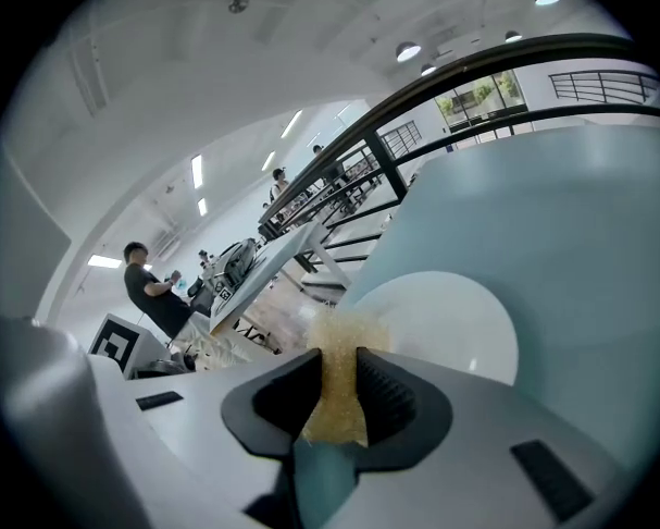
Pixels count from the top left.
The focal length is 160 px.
Question: Depth to the surface at <457, 243>, please.
1. 0.168 meters 2. 0.103 meters
Answer: 1. 0.168 meters

Question: At what distance from the camera does the surface at <345, 306> appear?
1. 0.112 meters 2. 0.416 meters 3. 0.216 meters
Answer: 3. 0.216 meters

Question: Camera-to-surface at <297, 292> range?
1. 2.330 meters 2. 1.066 meters
Answer: 1. 2.330 meters

Question: Where along the depth axis is the surface at <440, 164>, counting from the camera?
1. 0.371 meters 2. 0.602 meters
Answer: 1. 0.371 meters

Question: As seen in the photo, which lies farther from the camera: the surface at <346, 419> or the surface at <282, 337>?
1. the surface at <282, 337> 2. the surface at <346, 419>
Answer: 1. the surface at <282, 337>

